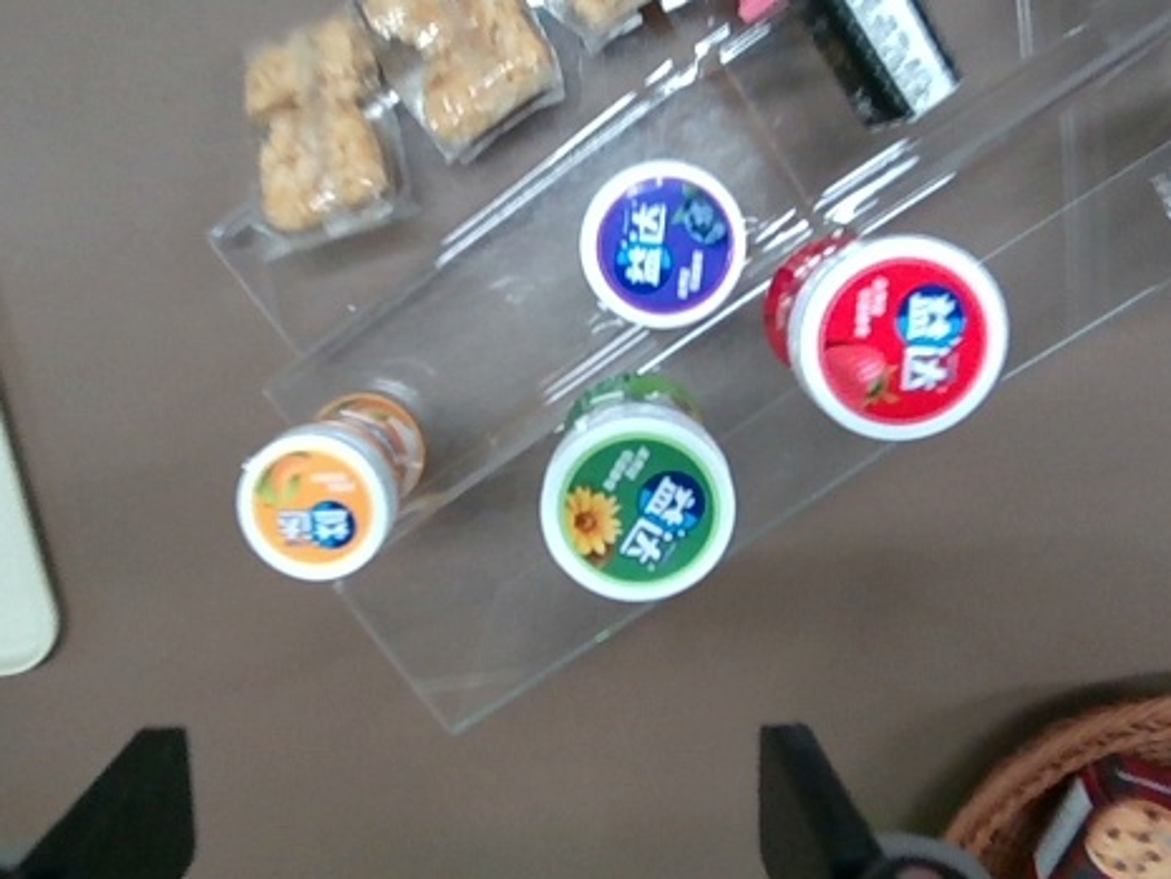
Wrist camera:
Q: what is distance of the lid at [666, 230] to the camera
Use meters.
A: Somewhere near 0.316m.
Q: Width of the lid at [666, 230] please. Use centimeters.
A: Best guess: 5.3cm.
